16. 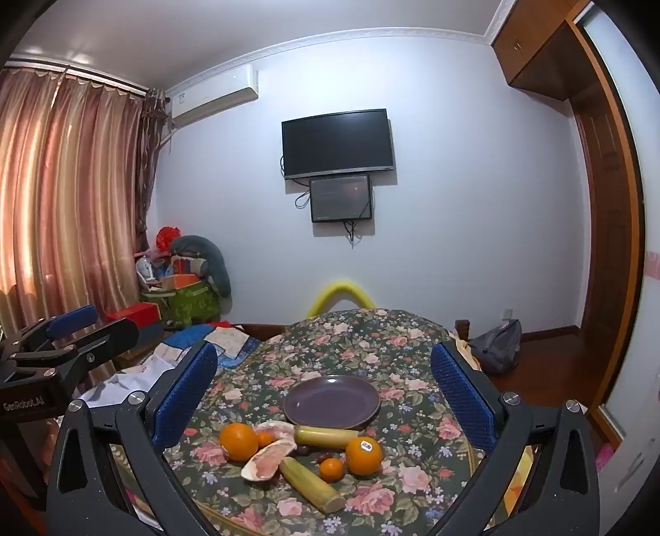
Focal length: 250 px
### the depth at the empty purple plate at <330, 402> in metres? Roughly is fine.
Estimated at 0.5 m.

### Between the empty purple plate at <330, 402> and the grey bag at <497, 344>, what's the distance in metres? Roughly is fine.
Somewhere around 1.3 m.

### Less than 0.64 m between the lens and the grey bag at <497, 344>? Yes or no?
No

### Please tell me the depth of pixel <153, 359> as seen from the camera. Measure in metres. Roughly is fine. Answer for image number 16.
Maybe 0.8 m.

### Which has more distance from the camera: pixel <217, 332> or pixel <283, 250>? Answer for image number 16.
Pixel <283, 250> is deeper.

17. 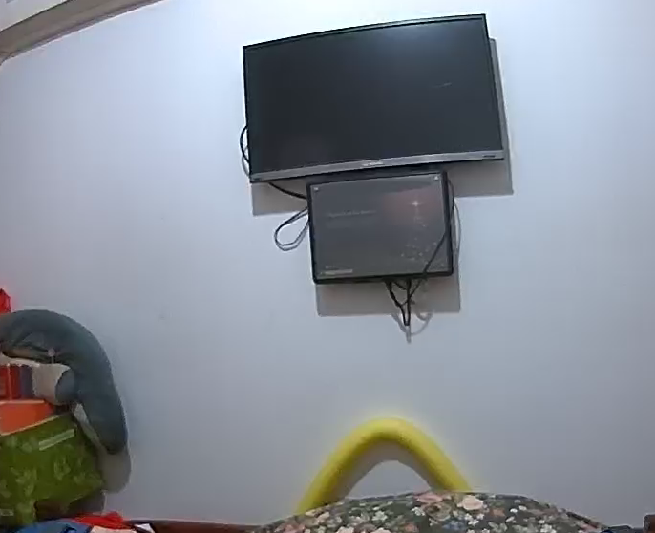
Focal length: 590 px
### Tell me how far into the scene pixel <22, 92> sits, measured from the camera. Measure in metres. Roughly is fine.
I'd say 2.0 m.

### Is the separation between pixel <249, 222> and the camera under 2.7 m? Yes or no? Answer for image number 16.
Yes

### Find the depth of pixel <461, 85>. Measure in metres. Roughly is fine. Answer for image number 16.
Somewhere near 1.3 m.

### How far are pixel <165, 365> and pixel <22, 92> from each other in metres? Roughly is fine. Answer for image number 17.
roughly 1.2 m

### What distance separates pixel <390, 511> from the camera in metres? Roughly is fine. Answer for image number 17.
It's roughly 0.8 m from the lens.

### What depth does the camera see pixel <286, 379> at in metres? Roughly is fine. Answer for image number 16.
Pixel <286, 379> sits about 0.6 m away.

